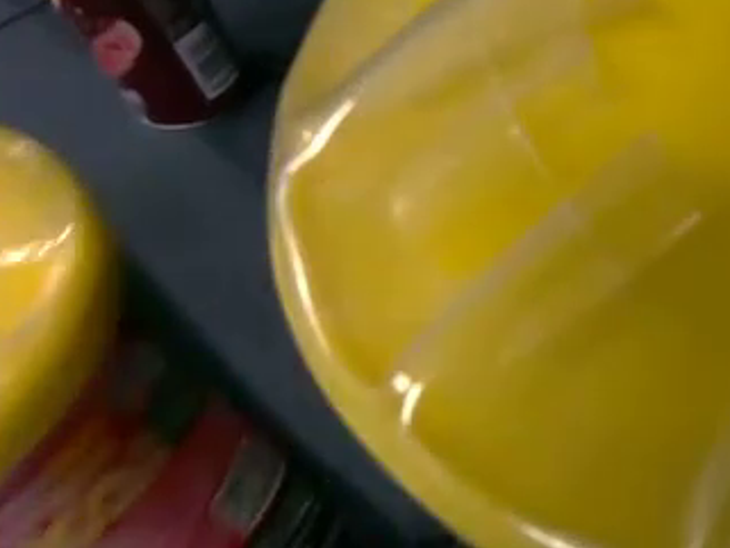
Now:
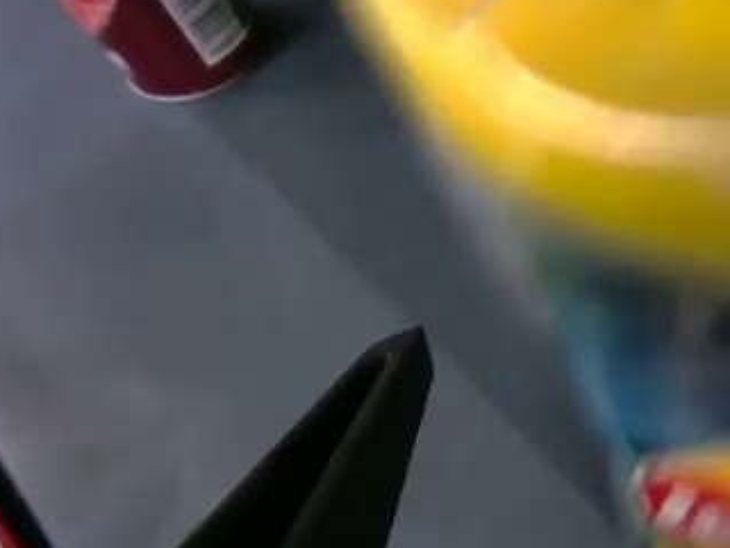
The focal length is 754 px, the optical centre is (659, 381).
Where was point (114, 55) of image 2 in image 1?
[131, 93]
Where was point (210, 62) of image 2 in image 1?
[210, 97]
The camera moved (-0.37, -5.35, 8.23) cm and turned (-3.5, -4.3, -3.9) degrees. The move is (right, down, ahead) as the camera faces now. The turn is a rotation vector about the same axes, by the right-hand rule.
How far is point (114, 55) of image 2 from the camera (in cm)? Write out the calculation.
Same point in image 1: (131, 93)
Lens distortion: small
With the camera's turn undone = (131, 93) rotated by (3.5, 4.3, 3.9) degrees = (220, 21)
Disparity in x = 220 - 114 = 106 px
Pixels from centre = 220 - 659 = -439 px
Depth = (focal length * move right - pixels from centre * move ahead) / disparity = (754 * (-0.37) - (-439) * 8.23) / 106 = (-278.98 - (-3612.97)) / 106 = 3333.99 / 106 = 31.5 cm
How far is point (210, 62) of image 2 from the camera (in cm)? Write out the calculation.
Same point in image 1: (210, 97)
Lens distortion: small
With the camera's turn undone = (210, 97) rotated by (3.5, 4.3, 3.9) degrees = (294, 28)
Disparity in x = 294 - 210 = 84 px
Pixels from centre = 294 - 659 = -365 px
Depth = (focal length * move right - pixels from centre * move ahead) / disparity = (754 * (-0.37) - (-365) * 8.23) / 84 = (-278.98 - (-3003.95)) / 84 = 2724.97 / 84 = 32.4 cm
